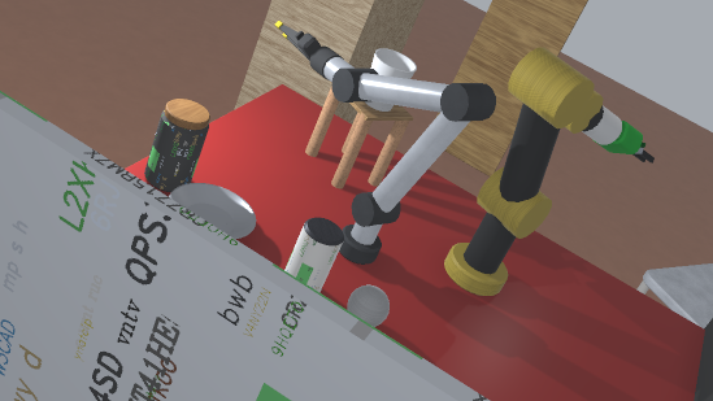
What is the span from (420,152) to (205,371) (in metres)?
0.749

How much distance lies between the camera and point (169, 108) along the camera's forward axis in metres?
1.448

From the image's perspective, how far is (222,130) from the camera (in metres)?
1.741

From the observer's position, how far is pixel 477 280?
5.200 ft

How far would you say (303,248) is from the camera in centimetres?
136.7

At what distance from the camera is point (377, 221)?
149.9cm

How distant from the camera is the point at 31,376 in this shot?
0.818 m

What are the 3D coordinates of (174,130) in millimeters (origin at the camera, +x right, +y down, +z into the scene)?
(-295, -114, 1442)

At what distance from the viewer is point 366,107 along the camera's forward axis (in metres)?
1.669

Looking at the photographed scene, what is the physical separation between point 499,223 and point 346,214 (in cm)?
28.9

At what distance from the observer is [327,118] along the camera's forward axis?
68.48 inches

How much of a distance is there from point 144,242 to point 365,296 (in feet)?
2.349

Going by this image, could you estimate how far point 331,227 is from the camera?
4.544ft

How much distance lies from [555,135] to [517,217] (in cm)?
16.9

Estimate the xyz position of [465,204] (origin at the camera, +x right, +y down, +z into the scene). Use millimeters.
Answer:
(227, 8, 1859)

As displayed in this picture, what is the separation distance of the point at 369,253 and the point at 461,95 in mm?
356

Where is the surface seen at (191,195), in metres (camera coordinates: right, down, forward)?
(-0.280, -0.009, 1.510)
